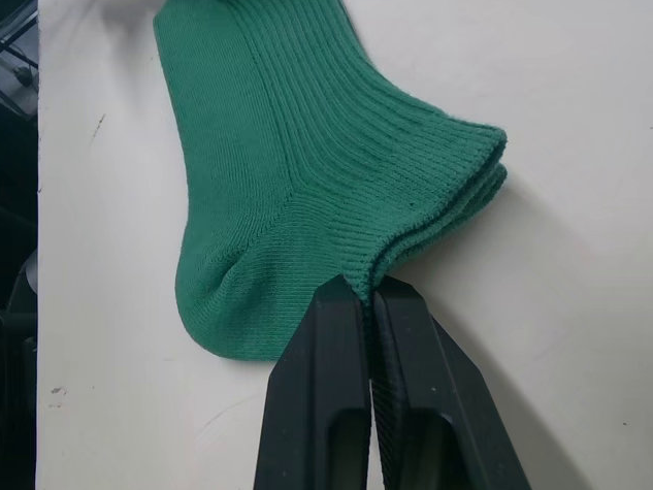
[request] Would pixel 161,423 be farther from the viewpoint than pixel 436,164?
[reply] yes
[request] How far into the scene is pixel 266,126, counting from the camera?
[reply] 143mm
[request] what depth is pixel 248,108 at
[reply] 151mm
